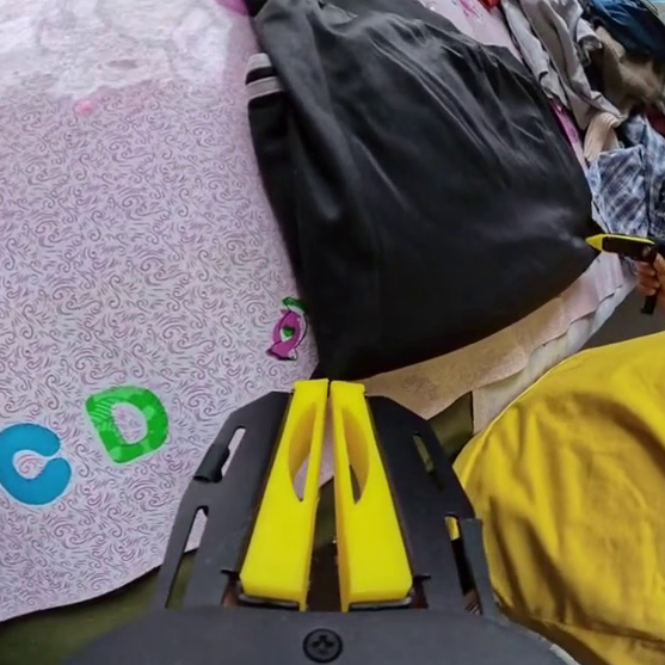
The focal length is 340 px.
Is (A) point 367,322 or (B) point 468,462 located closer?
(A) point 367,322

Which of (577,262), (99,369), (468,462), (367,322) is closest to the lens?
(99,369)

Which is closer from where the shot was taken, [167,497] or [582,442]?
[167,497]

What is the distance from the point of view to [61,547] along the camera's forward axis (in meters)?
0.141

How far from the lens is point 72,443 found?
161 mm

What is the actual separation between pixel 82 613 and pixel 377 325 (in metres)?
0.309

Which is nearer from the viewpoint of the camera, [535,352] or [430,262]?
[430,262]

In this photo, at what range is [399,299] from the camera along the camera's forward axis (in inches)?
9.67

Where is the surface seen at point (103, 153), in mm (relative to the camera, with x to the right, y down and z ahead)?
(-151, -130, 183)

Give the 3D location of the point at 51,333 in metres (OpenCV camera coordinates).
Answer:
(-0.172, -0.007, 0.164)

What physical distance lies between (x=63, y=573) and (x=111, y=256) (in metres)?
0.215

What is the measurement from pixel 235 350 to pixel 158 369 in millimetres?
53

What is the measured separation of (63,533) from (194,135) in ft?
0.943

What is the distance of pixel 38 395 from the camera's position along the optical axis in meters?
0.153

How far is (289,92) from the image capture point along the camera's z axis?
0.208 m

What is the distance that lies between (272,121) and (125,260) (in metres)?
0.141

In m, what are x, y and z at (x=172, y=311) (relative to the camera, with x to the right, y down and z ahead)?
(-0.101, -0.017, 0.201)

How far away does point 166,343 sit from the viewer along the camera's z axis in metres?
0.198

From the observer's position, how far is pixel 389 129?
0.786 ft

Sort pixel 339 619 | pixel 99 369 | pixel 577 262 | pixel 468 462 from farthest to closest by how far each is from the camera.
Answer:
pixel 577 262 → pixel 468 462 → pixel 99 369 → pixel 339 619

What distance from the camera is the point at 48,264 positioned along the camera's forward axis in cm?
16.5

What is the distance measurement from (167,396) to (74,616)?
0.188 m

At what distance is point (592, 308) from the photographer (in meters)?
0.647
